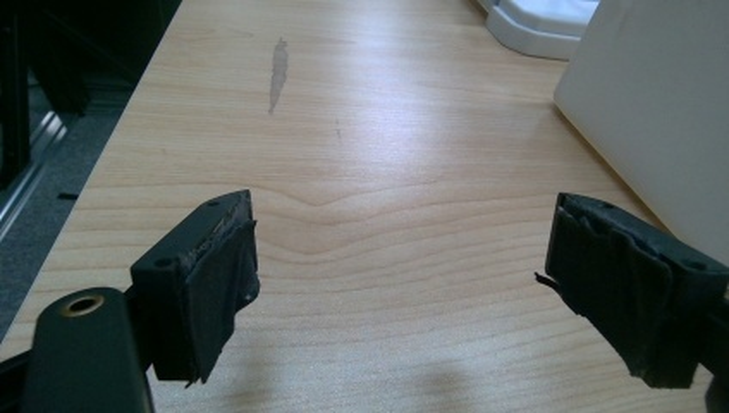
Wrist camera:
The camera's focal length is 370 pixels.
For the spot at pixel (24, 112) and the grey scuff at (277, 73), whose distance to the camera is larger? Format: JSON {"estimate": "spot at pixel (24, 112)"}
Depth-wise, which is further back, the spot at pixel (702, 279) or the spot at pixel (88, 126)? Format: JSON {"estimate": "spot at pixel (88, 126)"}
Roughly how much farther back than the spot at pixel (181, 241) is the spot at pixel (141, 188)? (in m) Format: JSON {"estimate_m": 0.127}
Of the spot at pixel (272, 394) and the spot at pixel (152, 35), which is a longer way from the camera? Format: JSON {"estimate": "spot at pixel (152, 35)"}
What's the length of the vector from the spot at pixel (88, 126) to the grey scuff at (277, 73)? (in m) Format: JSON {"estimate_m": 1.223}
